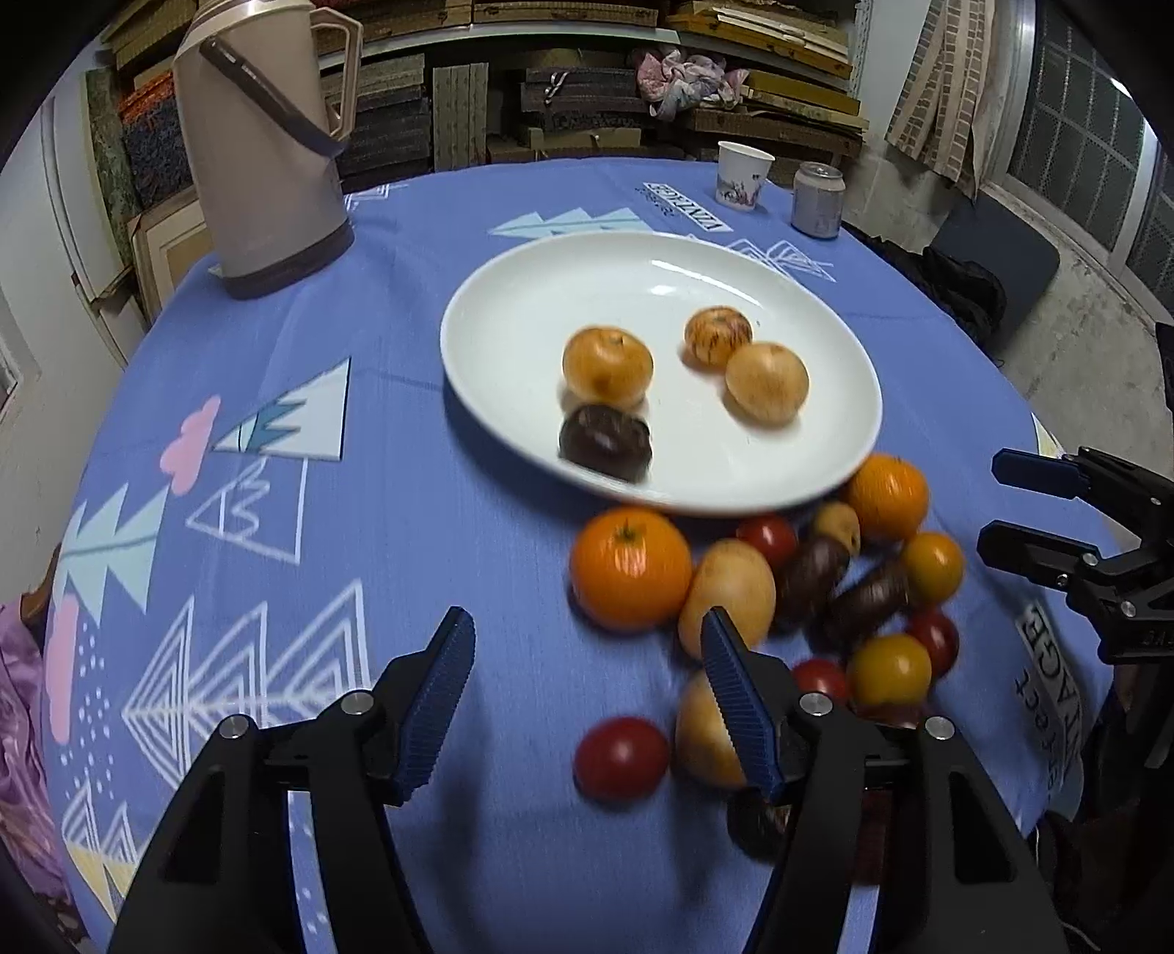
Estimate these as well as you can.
If I'm looking through this camera, how far away is the large white plate in centimeters? Roughly is fine. Estimated at 26 cm.
Can you tell me whether the tangerine at pixel (629, 558) or the pale yellow round fruit at pixel (768, 382) is closer to the camera? The tangerine, I think.
Can the hand, opened 2.1 cm, get around the tangerine at pixel (629, 558)? (Y/N) N
